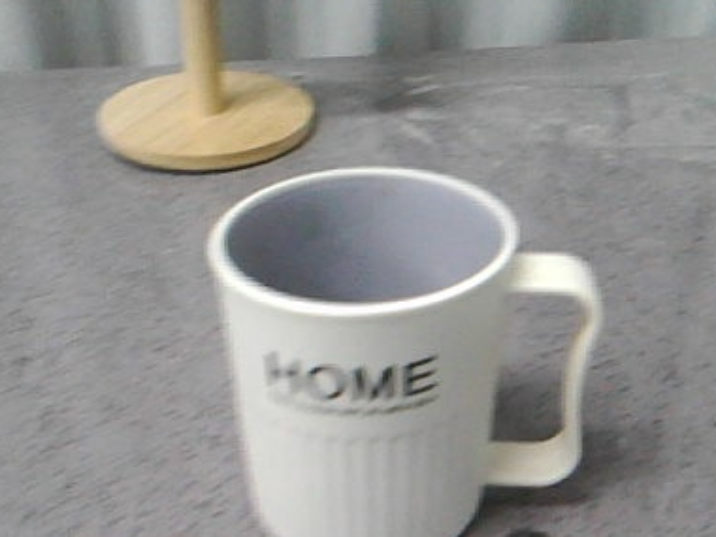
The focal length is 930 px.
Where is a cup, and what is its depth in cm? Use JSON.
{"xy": [366, 281], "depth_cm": 31.1}
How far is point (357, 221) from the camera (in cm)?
29.8
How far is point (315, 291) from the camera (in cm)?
30.8
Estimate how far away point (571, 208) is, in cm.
47.6
